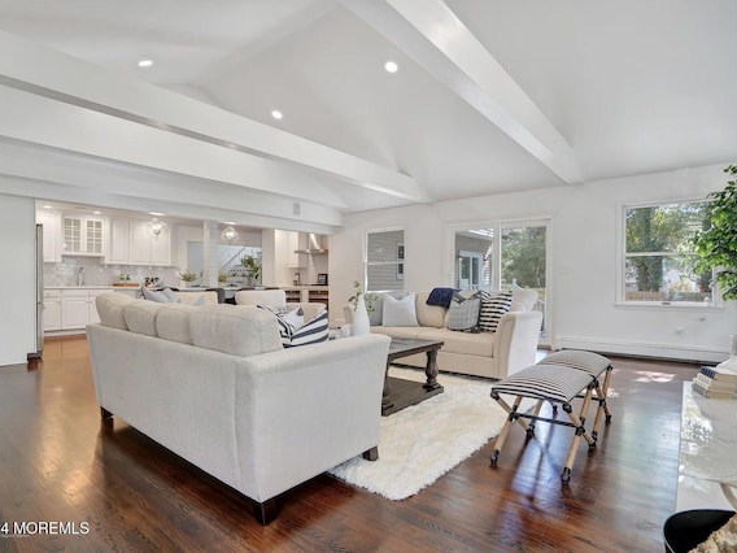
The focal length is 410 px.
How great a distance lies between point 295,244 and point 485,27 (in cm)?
697

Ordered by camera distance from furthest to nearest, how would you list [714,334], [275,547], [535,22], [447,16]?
[714,334] → [535,22] → [447,16] → [275,547]

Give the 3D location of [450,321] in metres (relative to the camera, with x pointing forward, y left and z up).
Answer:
(4.70, -0.95, -0.52)

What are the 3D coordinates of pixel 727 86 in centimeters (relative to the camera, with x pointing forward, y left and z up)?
(386, -345, 182)

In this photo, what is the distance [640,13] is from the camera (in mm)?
3396

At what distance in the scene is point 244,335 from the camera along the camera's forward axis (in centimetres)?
181

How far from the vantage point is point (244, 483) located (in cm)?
182

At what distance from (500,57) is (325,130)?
9.62 feet

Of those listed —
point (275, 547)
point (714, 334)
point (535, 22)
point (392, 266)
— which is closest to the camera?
point (275, 547)

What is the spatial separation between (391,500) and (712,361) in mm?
5017

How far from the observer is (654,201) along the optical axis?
5.32 meters

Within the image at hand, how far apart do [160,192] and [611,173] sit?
21.0ft

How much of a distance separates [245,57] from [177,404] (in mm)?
4654

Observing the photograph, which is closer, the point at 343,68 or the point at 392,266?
the point at 343,68

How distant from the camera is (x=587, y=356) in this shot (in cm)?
289

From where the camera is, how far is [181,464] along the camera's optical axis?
7.88 feet

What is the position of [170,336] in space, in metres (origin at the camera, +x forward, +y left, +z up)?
(2.27, 1.09, -0.33)

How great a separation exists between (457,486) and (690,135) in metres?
4.82

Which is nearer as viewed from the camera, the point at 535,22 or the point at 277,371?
the point at 277,371

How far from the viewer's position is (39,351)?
5.71 m

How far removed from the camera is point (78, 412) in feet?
10.9

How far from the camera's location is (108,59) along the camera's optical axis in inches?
174
